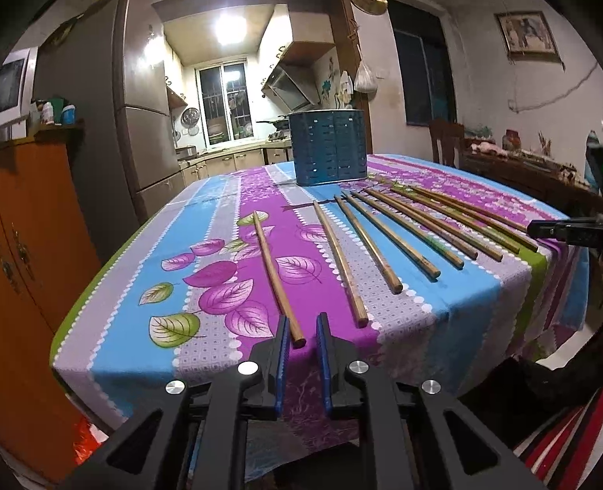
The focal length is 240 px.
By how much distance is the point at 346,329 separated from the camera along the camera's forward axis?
12.8 cm

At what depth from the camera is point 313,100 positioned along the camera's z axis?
218.8 cm

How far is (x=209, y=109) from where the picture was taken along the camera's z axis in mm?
3048

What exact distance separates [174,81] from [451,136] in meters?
2.997

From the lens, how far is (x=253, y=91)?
3109 millimetres

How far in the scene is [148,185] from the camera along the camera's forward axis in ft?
2.686

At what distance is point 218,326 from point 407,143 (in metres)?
2.006

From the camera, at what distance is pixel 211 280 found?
191 mm

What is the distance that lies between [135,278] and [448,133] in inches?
92.24

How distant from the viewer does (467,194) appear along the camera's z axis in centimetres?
33.8

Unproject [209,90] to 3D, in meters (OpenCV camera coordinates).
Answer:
(-1.390, -2.380, 2.916)

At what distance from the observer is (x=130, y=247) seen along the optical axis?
0.949 feet

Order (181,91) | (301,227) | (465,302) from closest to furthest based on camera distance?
(465,302), (301,227), (181,91)

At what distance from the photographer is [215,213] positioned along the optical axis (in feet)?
1.183

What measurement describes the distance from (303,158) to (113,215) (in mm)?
821

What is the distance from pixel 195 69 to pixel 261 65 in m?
1.070

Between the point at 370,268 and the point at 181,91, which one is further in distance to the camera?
the point at 181,91

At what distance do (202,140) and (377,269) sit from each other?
3.674 meters

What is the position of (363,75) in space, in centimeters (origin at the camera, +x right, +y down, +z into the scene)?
(42.9, -120.5, 134.0)

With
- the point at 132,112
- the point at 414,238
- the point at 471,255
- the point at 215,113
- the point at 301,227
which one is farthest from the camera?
the point at 215,113

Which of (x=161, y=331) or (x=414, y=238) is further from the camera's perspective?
(x=414, y=238)

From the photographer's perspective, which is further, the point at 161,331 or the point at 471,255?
the point at 471,255

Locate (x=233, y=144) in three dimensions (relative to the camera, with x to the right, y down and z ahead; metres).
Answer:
(-1.013, -1.529, 3.290)
